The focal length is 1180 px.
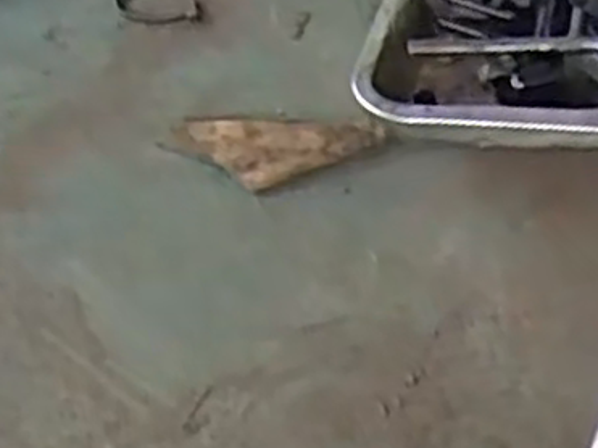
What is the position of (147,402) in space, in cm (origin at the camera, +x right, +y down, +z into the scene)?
(-7.8, 9.2, 61.8)

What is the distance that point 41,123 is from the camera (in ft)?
2.591

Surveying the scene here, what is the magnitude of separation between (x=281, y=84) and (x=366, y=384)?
0.797 ft

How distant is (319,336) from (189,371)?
0.071 meters

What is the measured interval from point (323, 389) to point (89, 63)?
33.2cm

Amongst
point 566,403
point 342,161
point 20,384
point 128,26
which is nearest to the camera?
point 566,403

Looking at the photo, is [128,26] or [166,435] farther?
[128,26]

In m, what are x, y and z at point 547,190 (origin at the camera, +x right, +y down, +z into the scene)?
(0.142, -0.019, 0.668)

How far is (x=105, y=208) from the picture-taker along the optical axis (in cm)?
73.0

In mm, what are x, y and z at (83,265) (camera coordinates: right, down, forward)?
(-123, 24, 691)

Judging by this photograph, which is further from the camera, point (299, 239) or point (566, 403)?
point (299, 239)

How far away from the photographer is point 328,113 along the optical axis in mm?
760

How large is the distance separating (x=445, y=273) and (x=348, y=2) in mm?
277

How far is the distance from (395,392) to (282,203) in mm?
154

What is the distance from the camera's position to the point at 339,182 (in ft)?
2.313

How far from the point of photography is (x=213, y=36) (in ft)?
2.703

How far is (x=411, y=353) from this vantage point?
623 millimetres

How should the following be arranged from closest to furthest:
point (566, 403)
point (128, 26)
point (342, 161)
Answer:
point (566, 403) < point (342, 161) < point (128, 26)

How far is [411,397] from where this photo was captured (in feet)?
1.959

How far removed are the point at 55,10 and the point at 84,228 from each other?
22.2cm

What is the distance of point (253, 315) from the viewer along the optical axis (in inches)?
25.52

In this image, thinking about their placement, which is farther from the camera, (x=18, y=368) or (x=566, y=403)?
(x=18, y=368)

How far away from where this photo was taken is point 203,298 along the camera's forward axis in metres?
0.667
